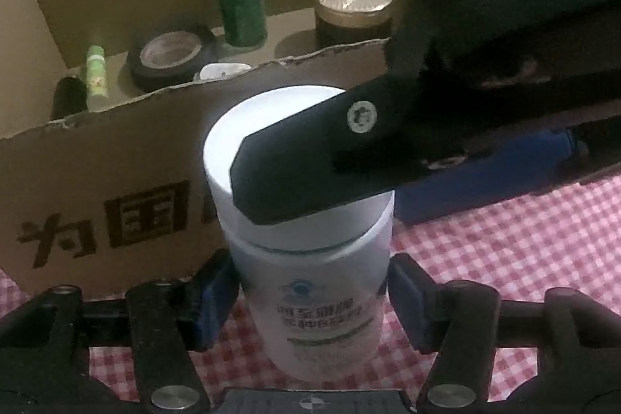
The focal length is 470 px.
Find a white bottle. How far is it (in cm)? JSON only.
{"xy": [312, 272], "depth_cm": 10.1}
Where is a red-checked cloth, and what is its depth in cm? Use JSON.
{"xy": [592, 240], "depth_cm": 21.9}
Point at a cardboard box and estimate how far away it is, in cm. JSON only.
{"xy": [63, 178], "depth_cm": 14.4}
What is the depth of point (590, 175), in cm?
10.9
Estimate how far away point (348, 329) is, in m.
0.12
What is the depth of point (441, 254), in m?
0.22
